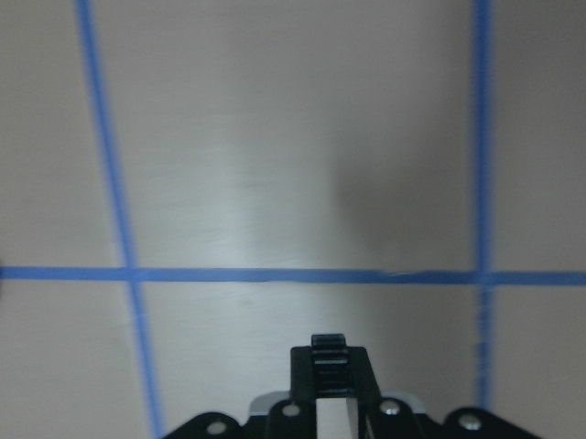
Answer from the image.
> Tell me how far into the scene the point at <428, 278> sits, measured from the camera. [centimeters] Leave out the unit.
28.0
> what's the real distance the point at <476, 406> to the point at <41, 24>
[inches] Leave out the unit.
15.2
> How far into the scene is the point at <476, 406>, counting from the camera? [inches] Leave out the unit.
11.7
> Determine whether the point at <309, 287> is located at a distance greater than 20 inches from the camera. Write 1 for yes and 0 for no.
0
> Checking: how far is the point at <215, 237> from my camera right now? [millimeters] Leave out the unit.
288
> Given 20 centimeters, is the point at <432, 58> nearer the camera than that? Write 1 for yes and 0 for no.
0
